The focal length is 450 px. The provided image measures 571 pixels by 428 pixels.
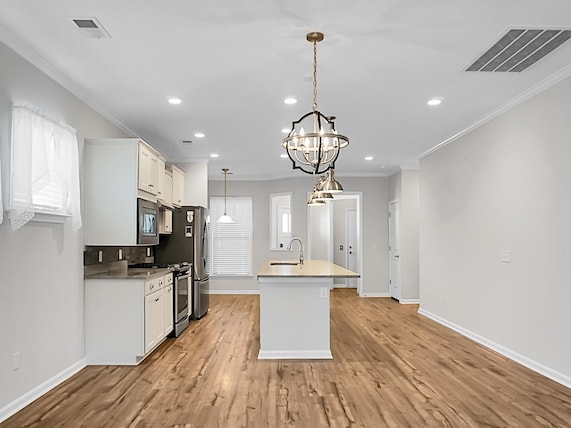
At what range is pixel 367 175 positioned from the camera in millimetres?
10209

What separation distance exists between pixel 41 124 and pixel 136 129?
7.98 ft

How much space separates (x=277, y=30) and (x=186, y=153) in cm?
487

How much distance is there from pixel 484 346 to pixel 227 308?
15.6ft

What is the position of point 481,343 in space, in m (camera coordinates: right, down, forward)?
(2.42, 1.60, 5.52)

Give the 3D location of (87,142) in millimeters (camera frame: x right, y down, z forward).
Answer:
(-2128, -769, 4918)

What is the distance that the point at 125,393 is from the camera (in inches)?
155

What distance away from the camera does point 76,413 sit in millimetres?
3485

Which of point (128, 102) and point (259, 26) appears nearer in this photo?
point (259, 26)

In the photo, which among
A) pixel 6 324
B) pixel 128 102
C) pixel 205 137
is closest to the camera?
pixel 6 324

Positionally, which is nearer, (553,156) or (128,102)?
(553,156)

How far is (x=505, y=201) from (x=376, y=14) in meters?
3.04

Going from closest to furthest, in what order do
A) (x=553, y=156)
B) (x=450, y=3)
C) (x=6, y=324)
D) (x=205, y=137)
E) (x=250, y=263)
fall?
(x=450, y=3) → (x=6, y=324) → (x=553, y=156) → (x=205, y=137) → (x=250, y=263)

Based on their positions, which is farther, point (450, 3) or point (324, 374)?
point (324, 374)

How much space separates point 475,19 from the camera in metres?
3.08

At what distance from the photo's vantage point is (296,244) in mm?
10442

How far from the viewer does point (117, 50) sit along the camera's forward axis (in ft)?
11.9

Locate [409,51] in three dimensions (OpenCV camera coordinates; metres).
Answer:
(0.99, -1.30, 3.59)

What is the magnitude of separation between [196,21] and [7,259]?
225 centimetres

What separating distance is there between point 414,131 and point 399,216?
10.7ft

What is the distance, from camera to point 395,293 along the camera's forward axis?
9557 mm

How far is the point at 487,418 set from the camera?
3290 mm

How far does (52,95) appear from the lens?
4.14 metres
